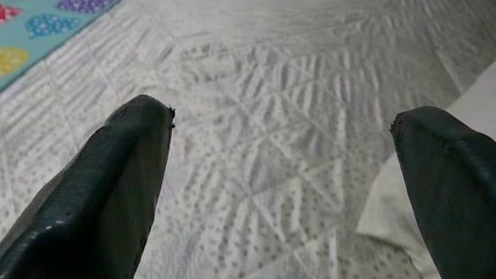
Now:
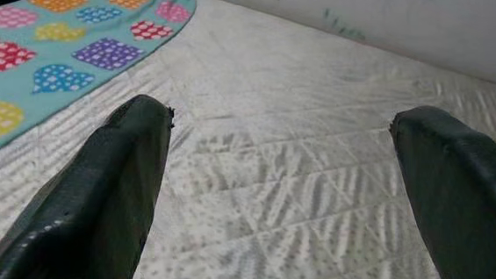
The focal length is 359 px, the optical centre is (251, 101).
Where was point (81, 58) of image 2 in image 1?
[63, 7]
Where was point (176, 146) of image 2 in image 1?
[163, 58]
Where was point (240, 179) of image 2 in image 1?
[221, 73]
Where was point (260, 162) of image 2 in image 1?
[235, 61]
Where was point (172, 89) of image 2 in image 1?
[150, 21]
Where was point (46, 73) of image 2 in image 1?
[36, 22]
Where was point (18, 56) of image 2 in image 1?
[6, 13]
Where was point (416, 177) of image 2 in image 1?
on the gripper
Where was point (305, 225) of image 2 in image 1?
[278, 95]
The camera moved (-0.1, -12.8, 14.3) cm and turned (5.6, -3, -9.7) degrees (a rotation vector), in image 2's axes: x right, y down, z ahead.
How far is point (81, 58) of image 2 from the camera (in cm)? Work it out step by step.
Match in image 1: (63, 7)
Lens distortion: small
Corrected for the turn = (63, 7) rotated by (-5.6, 3, 9.7) degrees = (105, 18)
Parallax in y = 18 - 58 = -40 px
Pixels from centre = 18 - 101 = -83 px
Depth = (focal length * move down - pixels from centre * move ahead) / parallax = (359 * (-12.8) - (-83) * 14.3) / (-40) = (-4595.2 - (-1186.9)) / (-40) = -3408.3 / (-40) = 85.2 cm
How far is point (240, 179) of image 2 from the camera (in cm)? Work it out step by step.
Match in image 1: (221, 73)
Lens distortion: small
Corrected for the turn = (221, 73) rotated by (-5.6, 3, 9.7) degrees = (242, 105)
Parallax in y = 105 - 179 = -74 px
Pixels from centre = 105 - 101 = 4 px
Depth = (focal length * move down - pixels from centre * move ahead) / parallax = (359 * (-12.8) - 4 * 14.3) / (-74) = (-4595.2 - 57.2) / (-74) = -4652.4 / (-74) = 62.9 cm
